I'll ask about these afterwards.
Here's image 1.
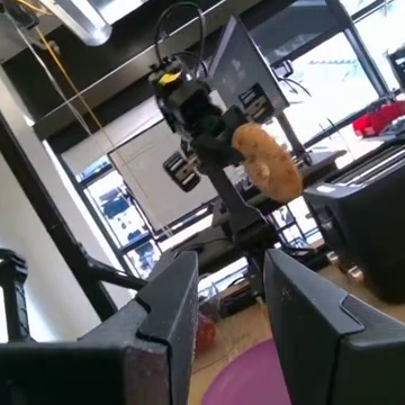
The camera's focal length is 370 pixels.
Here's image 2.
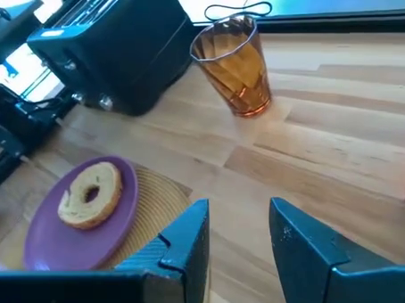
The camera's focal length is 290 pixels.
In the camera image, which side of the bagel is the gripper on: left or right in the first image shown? Left
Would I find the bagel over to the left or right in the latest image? Left
